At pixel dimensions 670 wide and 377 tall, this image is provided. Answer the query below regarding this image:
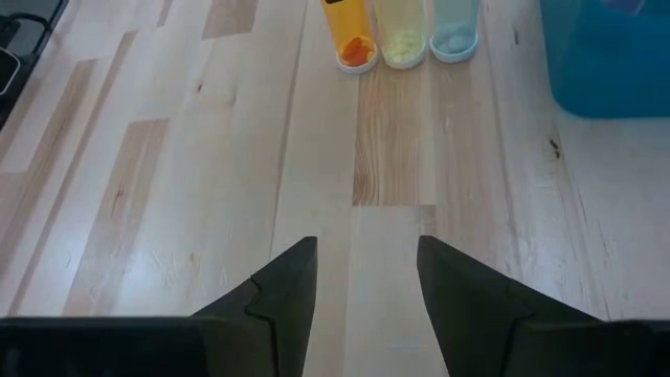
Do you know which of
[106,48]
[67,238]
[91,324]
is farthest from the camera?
[106,48]

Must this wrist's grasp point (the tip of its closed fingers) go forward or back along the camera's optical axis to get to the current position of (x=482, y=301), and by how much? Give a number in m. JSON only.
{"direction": "back", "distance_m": 0.041}

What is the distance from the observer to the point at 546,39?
18.7 centimetres

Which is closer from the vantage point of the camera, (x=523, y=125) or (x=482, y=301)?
(x=482, y=301)

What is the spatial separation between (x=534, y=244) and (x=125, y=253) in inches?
9.00

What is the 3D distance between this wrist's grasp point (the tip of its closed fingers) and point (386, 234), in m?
0.07

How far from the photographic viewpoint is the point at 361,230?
0.18 metres

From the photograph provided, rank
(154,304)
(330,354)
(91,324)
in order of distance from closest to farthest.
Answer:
(91,324)
(330,354)
(154,304)

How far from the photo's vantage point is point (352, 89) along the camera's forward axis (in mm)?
216

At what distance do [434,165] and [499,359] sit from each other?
0.422ft

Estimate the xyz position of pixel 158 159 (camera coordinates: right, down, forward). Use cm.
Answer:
(-12.3, -2.2, 23.4)

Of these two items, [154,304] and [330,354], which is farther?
[154,304]

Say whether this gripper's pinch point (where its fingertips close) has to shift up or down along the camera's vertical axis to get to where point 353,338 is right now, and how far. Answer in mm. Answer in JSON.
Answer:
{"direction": "down", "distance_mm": 50}

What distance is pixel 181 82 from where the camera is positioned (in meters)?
0.26

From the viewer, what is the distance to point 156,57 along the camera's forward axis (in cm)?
28.0

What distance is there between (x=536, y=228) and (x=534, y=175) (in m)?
0.03

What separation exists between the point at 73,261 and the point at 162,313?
83mm

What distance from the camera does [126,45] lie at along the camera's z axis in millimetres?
299

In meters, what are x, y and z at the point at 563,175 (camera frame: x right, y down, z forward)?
(0.109, -0.008, 0.163)

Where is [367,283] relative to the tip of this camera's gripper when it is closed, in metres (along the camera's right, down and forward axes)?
(0.004, 0.026, 0.057)

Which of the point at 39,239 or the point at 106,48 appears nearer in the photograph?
the point at 39,239

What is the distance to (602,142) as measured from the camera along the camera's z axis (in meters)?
0.16

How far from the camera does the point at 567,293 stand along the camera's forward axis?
14.4 cm

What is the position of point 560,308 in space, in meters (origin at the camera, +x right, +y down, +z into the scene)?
(0.041, 0.022, 0.062)

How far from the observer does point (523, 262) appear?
15.3 cm

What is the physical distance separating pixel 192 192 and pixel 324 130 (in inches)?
3.63
